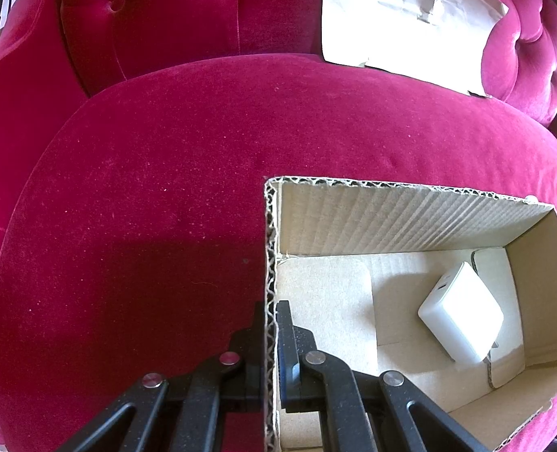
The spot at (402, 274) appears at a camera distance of 5 in.
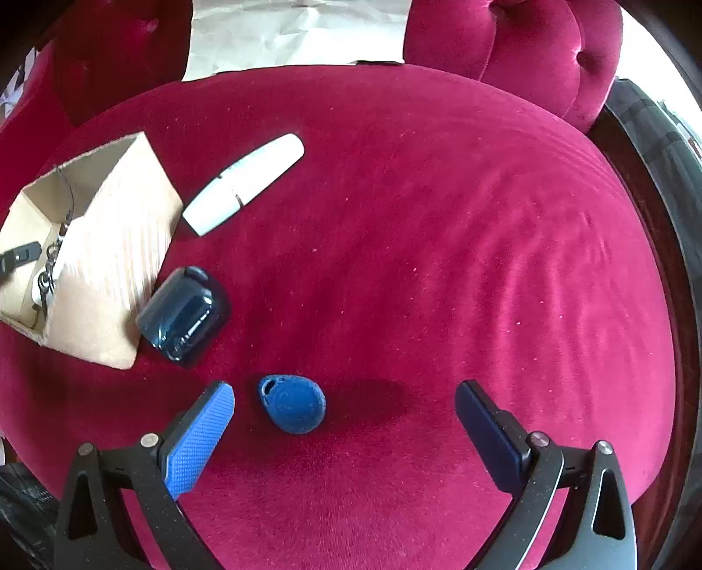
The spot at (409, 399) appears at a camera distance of 5 in.
